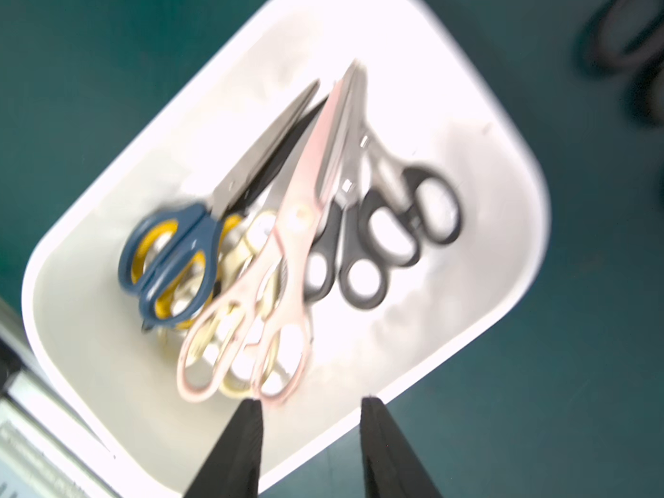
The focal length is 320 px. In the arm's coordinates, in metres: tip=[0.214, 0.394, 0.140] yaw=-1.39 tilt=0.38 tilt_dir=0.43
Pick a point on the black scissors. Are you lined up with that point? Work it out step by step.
Black scissors: at (396, 181)
Spot straight below the gripper: (319, 305)
Gap right in the image ≈ 0.046 m
Gap up in the image ≈ 0.077 m
Image right, in the arm's axes = (cos(yaw), sin(yaw)) = (cos(-1.39), sin(-1.39)) = (0.180, -0.984)
Image up, in the arm's axes = (-sin(yaw), cos(yaw)) = (0.984, 0.180)
Move = gap right · image right + gap up · image up = 0.046 · (0.180, -0.984) + 0.077 · (0.984, 0.180) = (0.084, -0.031) m
Target = tip + move = (0.214, 0.394) + (0.084, -0.031) = (0.298, 0.363) m
Length of the move = √(0.084² + (-0.031)²) = 0.090 m
Lined up (within 0.02 m)? 0.090 ≥ 0.02, so no
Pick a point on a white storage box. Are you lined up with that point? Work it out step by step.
White storage box: at (345, 14)
Spot straight below the gripper: (319, 305)
Gap right in the image ≈ 0.012 m
Gap up in the image ≈ 0.154 m
Image right, in the arm's axes = (cos(yaw), sin(yaw)) = (cos(-1.39), sin(-1.39)) = (0.180, -0.984)
Image up, in the arm's axes = (-sin(yaw), cos(yaw)) = (0.984, 0.180)
Move = gap right · image right + gap up · image up = 0.012 · (0.180, -0.984) + 0.154 · (0.984, 0.180) = (0.154, 0.016) m
Target = tip + move = (0.214, 0.394) + (0.154, 0.016) = (0.368, 0.410) m
Length of the move = √(0.154² + 0.016²) = 0.155 m
Lined up (within 0.02 m)? 0.155 ≥ 0.02, so no
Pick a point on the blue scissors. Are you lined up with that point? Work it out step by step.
Blue scissors: at (193, 228)
Spot straight below the gripper: (319, 305)
Gap right in the image ≈ -0.078 m
Gap up in the image ≈ 0.049 m
Image right, in the arm's axes = (cos(yaw), sin(yaw)) = (cos(-1.39), sin(-1.39)) = (0.180, -0.984)
Image up, in the arm's axes = (-sin(yaw), cos(yaw)) = (0.984, 0.180)
Move = gap right · image right + gap up · image up = -0.078 · (0.180, -0.984) + 0.049 · (0.984, 0.180) = (0.034, 0.086) m
Target = tip + move = (0.214, 0.394) + (0.034, 0.086) = (0.248, 0.480) m
Length of the move = √(0.034² + 0.086²) = 0.092 m
Lined up (within 0.02 m)? 0.092 ≥ 0.02, so no
